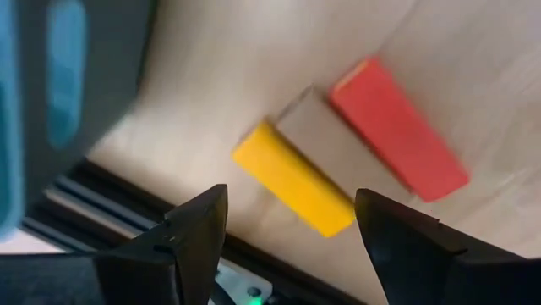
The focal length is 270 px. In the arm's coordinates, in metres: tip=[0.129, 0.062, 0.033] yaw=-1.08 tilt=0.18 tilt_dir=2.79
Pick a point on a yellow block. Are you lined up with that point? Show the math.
Yellow block: at (265, 156)
Where the gripper would land: (302, 159)
Gap right in the image ≈ -0.018 m
Gap up in the image ≈ 0.002 m
Image right, in the arm's axes = (cos(yaw), sin(yaw)) = (cos(-1.08), sin(-1.08)) = (0.471, -0.882)
Image up, in the arm's axes = (-sin(yaw), cos(yaw)) = (0.882, 0.471)
Move = gap right · image right + gap up · image up = -0.018 · (0.471, -0.882) + 0.002 · (0.882, 0.471) = (-0.007, 0.017) m
Goal = tip + move = (0.129, 0.062) + (-0.007, 0.017) = (0.122, 0.079) m
Distance to move = √((-0.007)² + 0.017²) = 0.018 m
Lined up (within 0.02 m)? 0.018 < 0.02, so yes
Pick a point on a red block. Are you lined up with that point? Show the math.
Red block: at (370, 102)
Where the gripper would land: (302, 159)
Gap right in the image ≈ 0.029 m
Gap up in the image ≈ 0.033 m
Image right, in the arm's axes = (cos(yaw), sin(yaw)) = (cos(-1.08), sin(-1.08)) = (0.471, -0.882)
Image up, in the arm's axes = (-sin(yaw), cos(yaw)) = (0.882, 0.471)
Move = gap right · image right + gap up · image up = 0.029 · (0.471, -0.882) + 0.033 · (0.882, 0.471) = (0.043, -0.010) m
Goal = tip + move = (0.129, 0.062) + (0.043, -0.010) = (0.172, 0.052) m
Distance to move = √(0.043² + (-0.010)²) = 0.044 m
Lined up (within 0.02 m)? 0.044 ≥ 0.02, so no
